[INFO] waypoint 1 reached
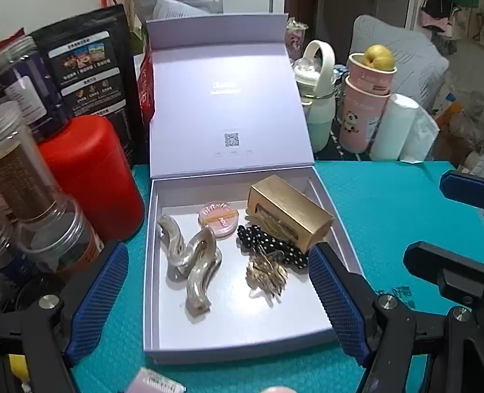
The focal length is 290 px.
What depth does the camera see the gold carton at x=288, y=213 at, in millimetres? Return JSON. {"result_mm": 317}
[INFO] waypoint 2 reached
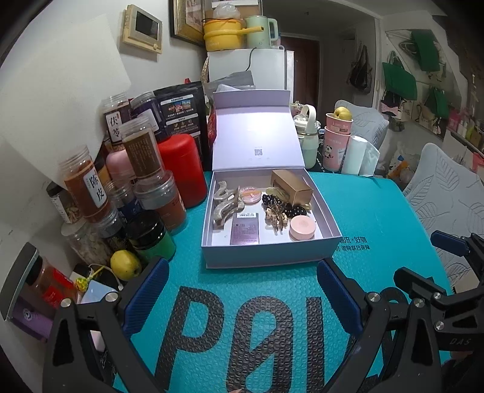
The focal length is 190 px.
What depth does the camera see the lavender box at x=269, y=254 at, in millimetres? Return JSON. {"result_mm": 274}
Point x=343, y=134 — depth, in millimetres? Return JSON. {"result_mm": 450}
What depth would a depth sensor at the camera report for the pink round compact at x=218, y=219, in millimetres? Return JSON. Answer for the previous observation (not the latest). {"result_mm": 373}
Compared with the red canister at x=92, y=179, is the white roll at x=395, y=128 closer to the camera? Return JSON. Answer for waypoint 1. {"result": false}
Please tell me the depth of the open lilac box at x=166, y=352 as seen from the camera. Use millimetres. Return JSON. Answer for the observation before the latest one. {"result_mm": 218}
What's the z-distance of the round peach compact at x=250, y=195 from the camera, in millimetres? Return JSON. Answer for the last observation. {"result_mm": 425}
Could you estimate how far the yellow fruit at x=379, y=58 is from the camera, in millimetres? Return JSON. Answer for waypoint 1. {"result_mm": 376}
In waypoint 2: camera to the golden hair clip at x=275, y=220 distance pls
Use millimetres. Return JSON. {"result_mm": 357}
